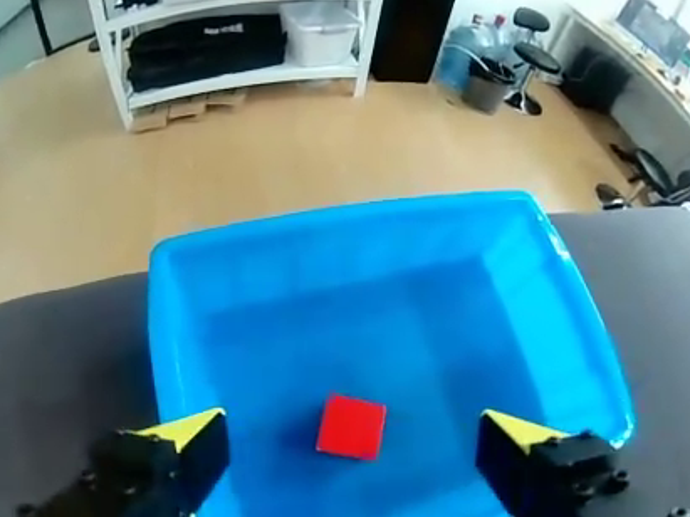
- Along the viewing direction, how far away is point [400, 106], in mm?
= 1585
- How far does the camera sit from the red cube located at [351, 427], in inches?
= 6.2
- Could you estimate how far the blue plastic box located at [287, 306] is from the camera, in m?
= 0.214
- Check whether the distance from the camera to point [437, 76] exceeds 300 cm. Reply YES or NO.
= NO
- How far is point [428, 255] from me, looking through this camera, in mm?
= 228
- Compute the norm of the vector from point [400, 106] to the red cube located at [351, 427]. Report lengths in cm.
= 166.7
